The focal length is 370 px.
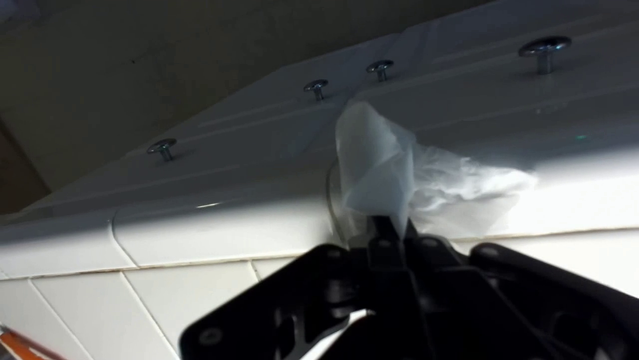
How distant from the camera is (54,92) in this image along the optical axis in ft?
4.540

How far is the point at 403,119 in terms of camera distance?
0.256 meters

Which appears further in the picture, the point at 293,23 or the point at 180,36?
the point at 180,36

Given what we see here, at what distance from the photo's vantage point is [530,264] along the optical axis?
11.3 centimetres

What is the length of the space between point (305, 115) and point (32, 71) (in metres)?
1.501

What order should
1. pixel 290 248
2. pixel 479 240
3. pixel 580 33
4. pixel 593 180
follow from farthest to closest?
pixel 580 33 > pixel 290 248 > pixel 479 240 > pixel 593 180

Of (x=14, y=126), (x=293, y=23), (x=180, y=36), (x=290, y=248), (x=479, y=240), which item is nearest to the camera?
(x=479, y=240)

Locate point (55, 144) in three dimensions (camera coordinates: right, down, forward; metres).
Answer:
(-1.105, -0.159, 1.519)

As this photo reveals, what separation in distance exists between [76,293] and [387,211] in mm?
282

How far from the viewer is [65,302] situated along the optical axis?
311 millimetres

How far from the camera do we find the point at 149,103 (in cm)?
128.3

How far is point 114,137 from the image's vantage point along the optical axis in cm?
140.2

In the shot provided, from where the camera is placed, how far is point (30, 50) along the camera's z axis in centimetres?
132.7

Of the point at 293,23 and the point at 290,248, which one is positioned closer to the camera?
the point at 290,248

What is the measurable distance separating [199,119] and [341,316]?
0.520 m

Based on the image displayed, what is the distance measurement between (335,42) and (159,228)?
91.0cm

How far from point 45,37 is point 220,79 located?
2.225 feet

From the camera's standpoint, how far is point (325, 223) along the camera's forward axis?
0.187 m

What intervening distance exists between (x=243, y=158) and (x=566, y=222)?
0.217 meters

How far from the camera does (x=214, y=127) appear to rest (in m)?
0.469

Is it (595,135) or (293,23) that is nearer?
(595,135)

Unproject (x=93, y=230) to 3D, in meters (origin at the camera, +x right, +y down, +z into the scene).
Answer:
(-0.159, 0.033, 0.255)

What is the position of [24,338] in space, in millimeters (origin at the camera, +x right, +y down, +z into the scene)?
(-300, 157, 370)
